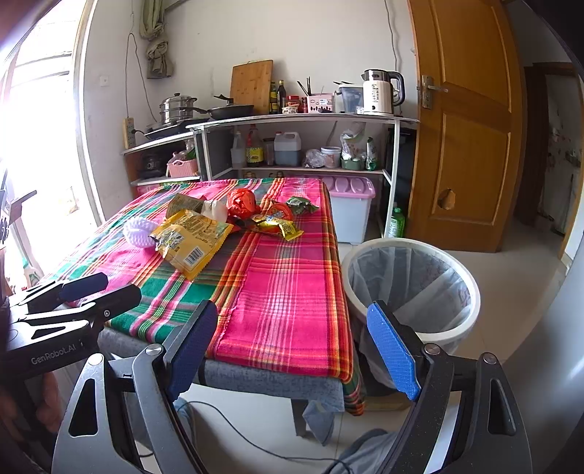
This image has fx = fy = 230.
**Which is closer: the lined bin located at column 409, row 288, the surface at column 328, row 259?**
The surface at column 328, row 259

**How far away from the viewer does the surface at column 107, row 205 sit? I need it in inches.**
Approximately 45.9 in

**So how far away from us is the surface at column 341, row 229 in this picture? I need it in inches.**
Approximately 48.3 in

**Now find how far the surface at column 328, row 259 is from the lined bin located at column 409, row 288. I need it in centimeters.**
Approximately 25.2 cm

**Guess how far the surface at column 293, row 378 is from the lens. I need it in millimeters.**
Approximately 164 mm

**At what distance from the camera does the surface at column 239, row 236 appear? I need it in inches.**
Approximately 14.2 in

